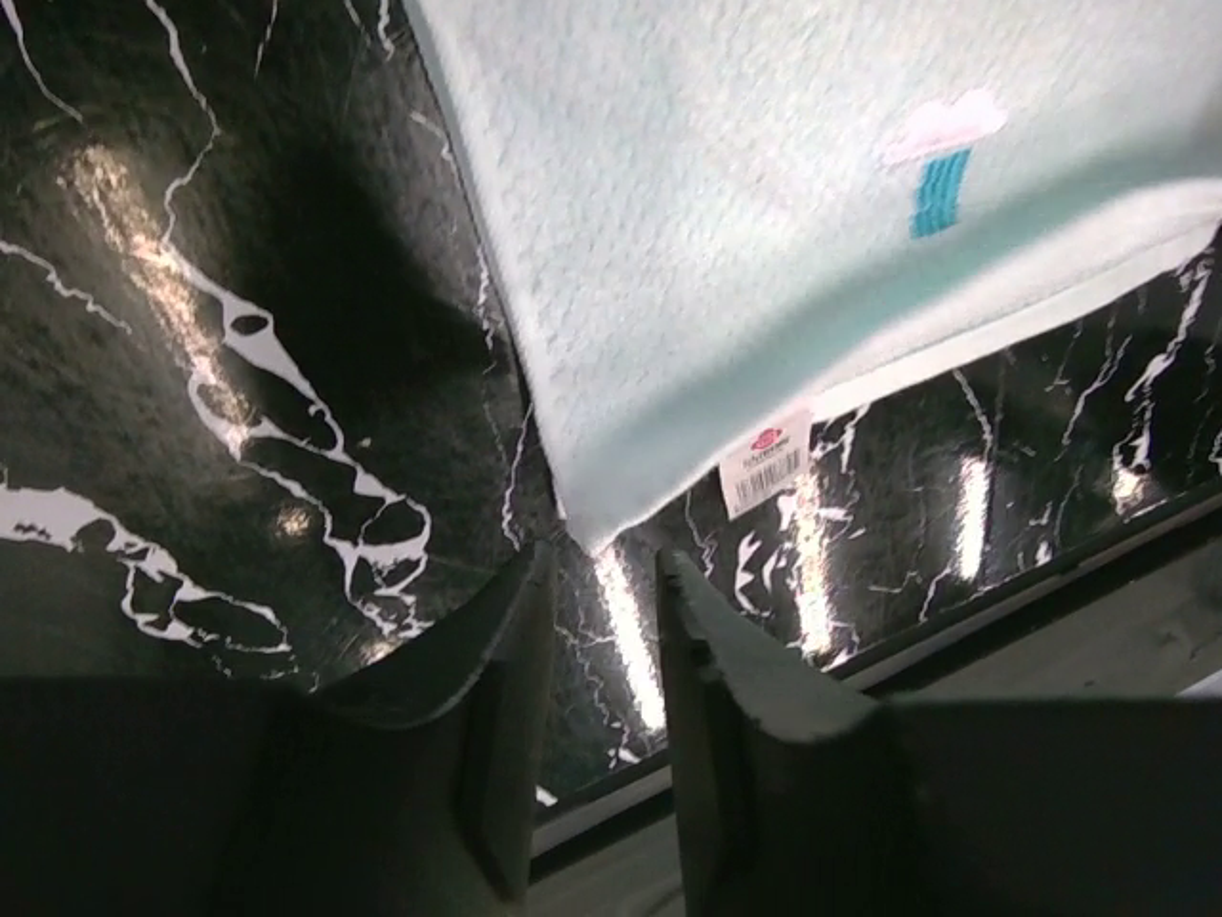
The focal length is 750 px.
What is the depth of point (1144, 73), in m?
0.20
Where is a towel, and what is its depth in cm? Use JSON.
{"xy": [757, 211], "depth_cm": 17.9}
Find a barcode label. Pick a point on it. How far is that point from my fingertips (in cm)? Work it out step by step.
Where the fingertips would meet: at (604, 562), depth ≈ 14.9 cm
Barcode label: at (766, 467), depth ≈ 23.1 cm
Forward = object depth - fingertip depth = 23.1 - 14.9 = 8.2 cm
Right of the fingertips ≈ 4.9 cm
Down from the fingertips ≈ -1.9 cm
Straight-line distance = √(forward² + right² + down²) = √(8.2² + 4.9² + (-1.9)²) = 9.7 cm
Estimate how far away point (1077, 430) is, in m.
0.28
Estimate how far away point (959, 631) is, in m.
0.32
